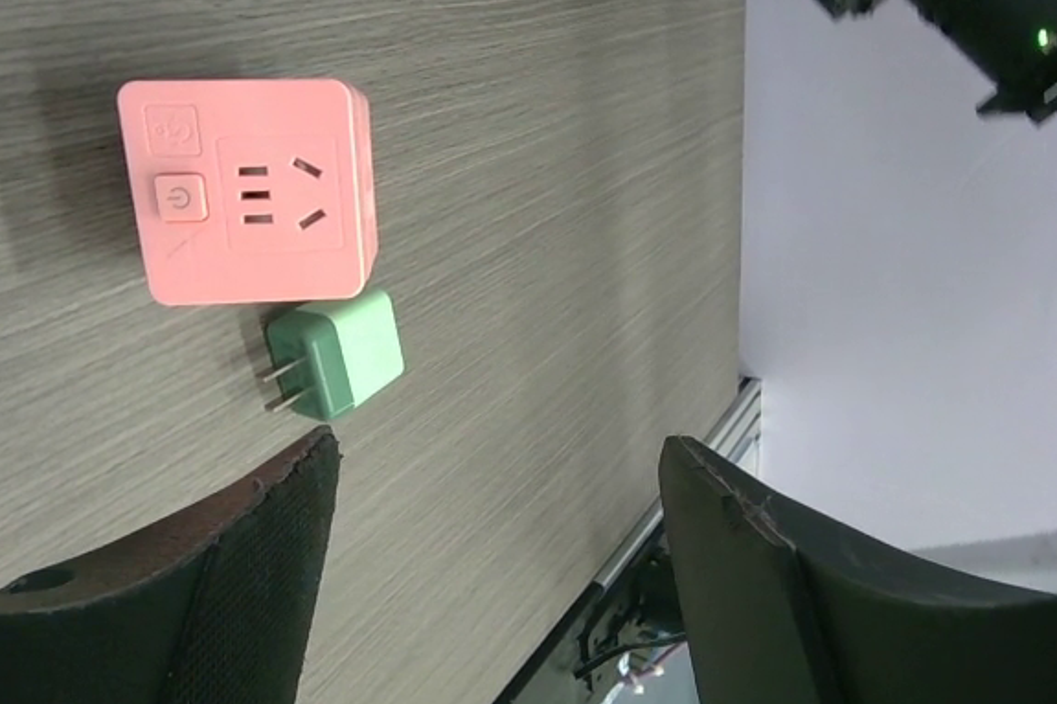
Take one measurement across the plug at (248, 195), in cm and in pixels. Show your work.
Real size ≈ 5.8 cm
Edges: (244, 82), (253, 303)
Size in pixels = √((253 - 244)² + (303 - 82)²) = 221 px
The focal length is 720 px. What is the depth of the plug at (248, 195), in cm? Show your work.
Distance from the camera = focal length × real size / size in pixels = 720 × 5.8 / 221 = 18.9 cm
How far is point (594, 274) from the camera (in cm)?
47.6
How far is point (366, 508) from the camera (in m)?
0.337
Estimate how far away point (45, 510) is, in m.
0.221
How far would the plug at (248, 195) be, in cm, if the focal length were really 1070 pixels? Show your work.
Distance from the camera = focal length × real size / size in pixels = 1070 × 5.8 / 221 = 28.1 cm
